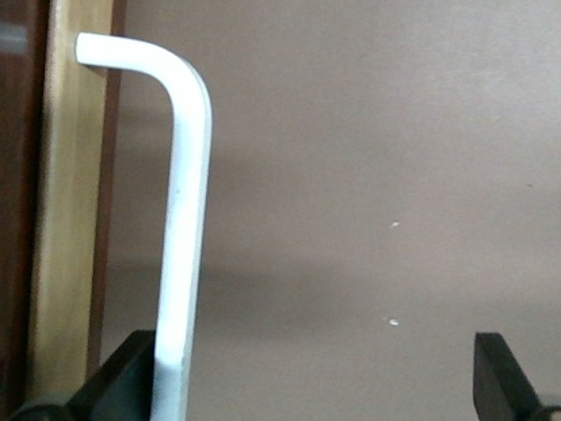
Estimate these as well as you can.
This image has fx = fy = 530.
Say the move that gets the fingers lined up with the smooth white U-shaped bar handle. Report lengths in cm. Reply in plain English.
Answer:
The horizontal and vertical correction to target the smooth white U-shaped bar handle is 5.3 cm to the left and 9.3 cm up.
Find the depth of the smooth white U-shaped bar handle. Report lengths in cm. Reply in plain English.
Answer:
Relative to the camera, the smooth white U-shaped bar handle sits at a depth of 13.0 cm.
